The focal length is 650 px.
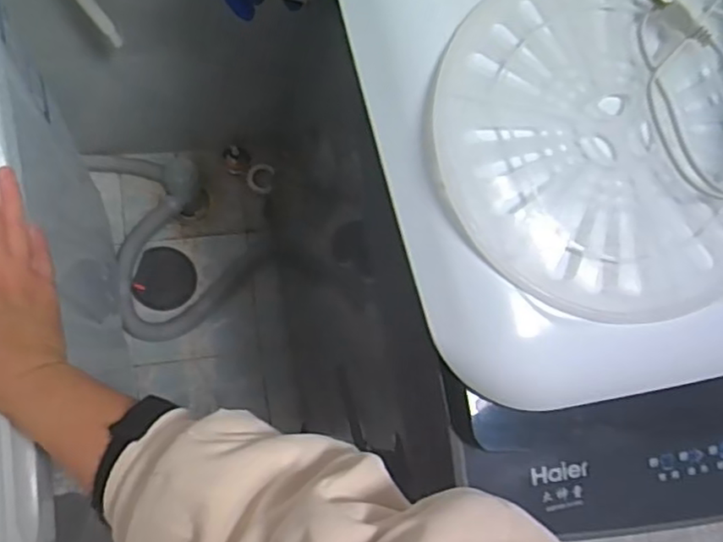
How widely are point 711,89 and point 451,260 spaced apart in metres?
0.203

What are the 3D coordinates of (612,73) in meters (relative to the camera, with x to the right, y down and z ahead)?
(0.158, -0.125, 0.427)

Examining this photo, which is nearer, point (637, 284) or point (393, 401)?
point (637, 284)

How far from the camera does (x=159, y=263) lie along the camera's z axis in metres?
1.268

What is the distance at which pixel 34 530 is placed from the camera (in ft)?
1.348

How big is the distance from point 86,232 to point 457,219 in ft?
2.291

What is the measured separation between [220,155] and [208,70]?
0.262 metres

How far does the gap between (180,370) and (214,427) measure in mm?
929

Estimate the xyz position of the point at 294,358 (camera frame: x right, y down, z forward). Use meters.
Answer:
(-0.127, 0.162, 1.198)

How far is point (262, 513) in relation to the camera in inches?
11.75

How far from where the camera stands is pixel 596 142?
416 millimetres

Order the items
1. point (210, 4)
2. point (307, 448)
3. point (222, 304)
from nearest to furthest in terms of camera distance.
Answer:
point (307, 448), point (210, 4), point (222, 304)

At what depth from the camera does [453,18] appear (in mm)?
417

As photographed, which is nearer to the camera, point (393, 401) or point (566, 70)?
point (566, 70)

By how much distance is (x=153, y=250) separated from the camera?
1.267m

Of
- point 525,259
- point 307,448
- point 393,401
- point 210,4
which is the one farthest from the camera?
point 210,4

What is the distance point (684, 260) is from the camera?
42.0cm

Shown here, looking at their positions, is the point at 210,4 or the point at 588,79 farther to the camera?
the point at 210,4

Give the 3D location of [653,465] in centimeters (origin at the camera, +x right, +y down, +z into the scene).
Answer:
(20.1, 13.5, 47.3)

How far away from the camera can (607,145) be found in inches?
16.77

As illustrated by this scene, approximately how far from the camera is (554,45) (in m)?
0.425

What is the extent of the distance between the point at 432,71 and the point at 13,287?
305mm

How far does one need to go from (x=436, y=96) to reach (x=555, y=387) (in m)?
0.202
